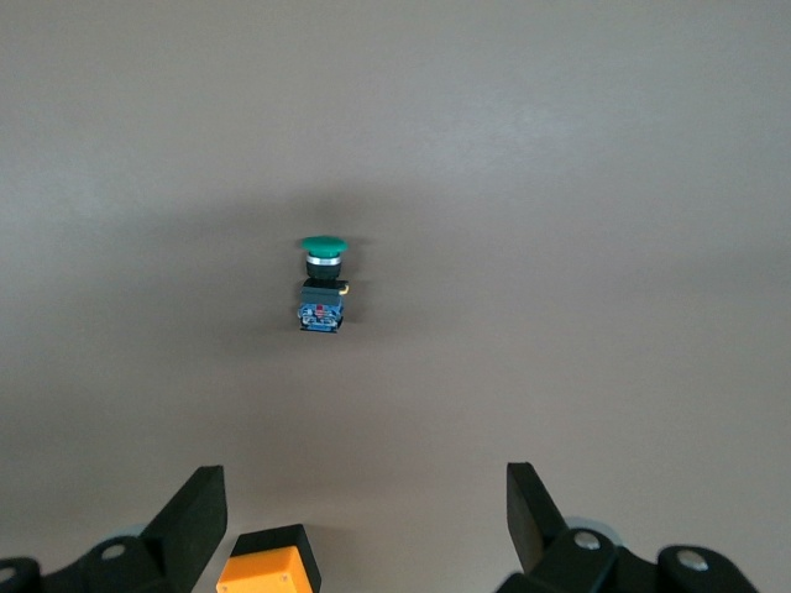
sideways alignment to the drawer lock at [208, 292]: Not visible.
the button at [324, 247] vertical alignment error from the tool axis, hand camera: 7 cm up.
